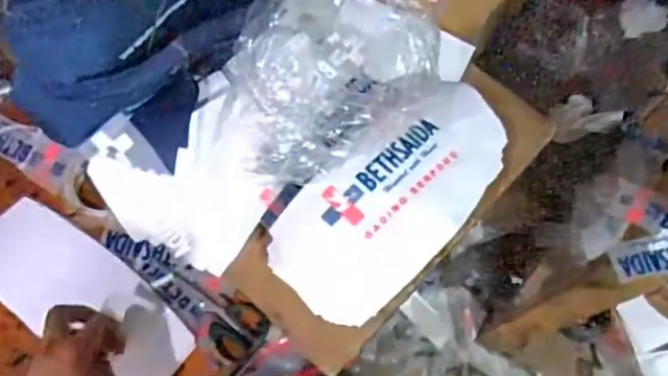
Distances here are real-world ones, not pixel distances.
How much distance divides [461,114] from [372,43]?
132 millimetres

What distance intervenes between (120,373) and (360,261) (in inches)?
10.46

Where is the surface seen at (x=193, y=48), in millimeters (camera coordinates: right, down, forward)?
(-158, -157, 661)

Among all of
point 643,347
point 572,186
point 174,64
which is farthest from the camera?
point 572,186

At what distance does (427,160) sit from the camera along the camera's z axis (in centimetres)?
60.2

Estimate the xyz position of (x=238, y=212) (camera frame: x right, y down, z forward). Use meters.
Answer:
(-0.104, 0.027, 0.639)

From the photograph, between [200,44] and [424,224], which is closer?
[424,224]

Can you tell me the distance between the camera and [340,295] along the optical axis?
0.59m

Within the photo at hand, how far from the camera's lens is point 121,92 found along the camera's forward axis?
2.159 feet

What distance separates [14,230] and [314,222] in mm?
347

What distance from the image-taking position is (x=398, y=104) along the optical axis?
63.6 centimetres

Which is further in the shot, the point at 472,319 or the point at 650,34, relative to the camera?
the point at 650,34

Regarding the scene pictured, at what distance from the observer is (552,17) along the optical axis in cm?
155.4

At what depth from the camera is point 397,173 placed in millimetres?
597

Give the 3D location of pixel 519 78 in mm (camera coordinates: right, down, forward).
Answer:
(509, -299, 1608)

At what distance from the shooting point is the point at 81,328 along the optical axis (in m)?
0.55

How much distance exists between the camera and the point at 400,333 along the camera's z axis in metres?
1.32

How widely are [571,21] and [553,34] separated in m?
0.06

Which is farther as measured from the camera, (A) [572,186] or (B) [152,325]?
(A) [572,186]

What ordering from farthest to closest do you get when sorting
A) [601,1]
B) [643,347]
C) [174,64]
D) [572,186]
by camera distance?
[601,1]
[572,186]
[643,347]
[174,64]

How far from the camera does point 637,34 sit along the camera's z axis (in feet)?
5.00

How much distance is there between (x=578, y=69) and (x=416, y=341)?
2.715 ft

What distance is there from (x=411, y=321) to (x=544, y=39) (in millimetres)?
840
